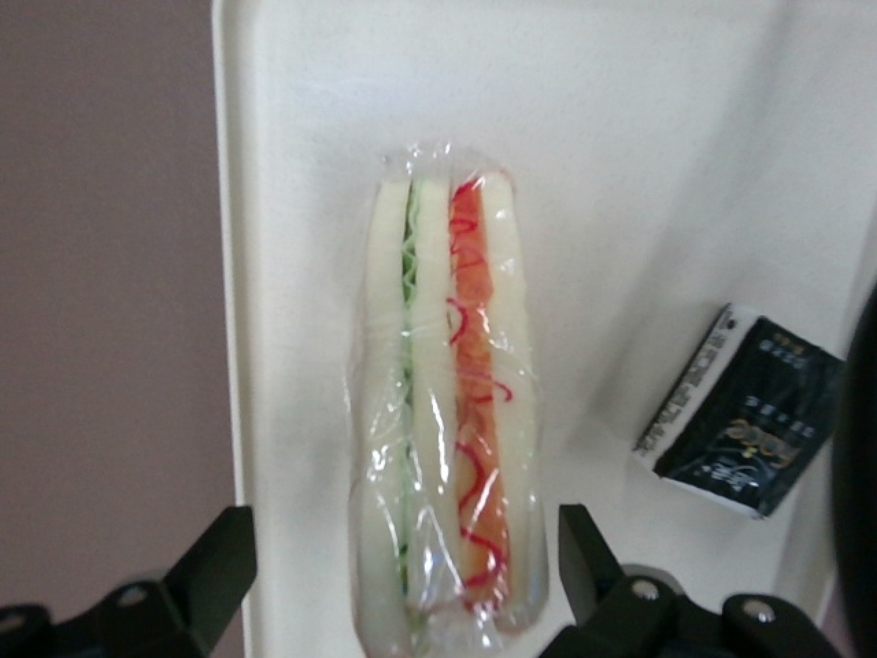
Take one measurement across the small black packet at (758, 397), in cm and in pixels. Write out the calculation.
True span ≈ 6.9 cm
Opposite edges: (697, 493), (797, 337)
Span in the image = √((797 - 697)² + (493 - 337)²) = 185 px
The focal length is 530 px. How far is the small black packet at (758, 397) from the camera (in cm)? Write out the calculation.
Depth = focal length × true span / span in the image = 530 × 6.9 / 185 = 19.8 cm
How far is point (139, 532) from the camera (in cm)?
23.2
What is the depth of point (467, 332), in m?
0.15
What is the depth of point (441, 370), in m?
0.14
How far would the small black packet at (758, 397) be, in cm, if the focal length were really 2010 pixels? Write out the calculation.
Depth = focal length × true span / span in the image = 2010 × 6.9 / 185 = 75.0 cm
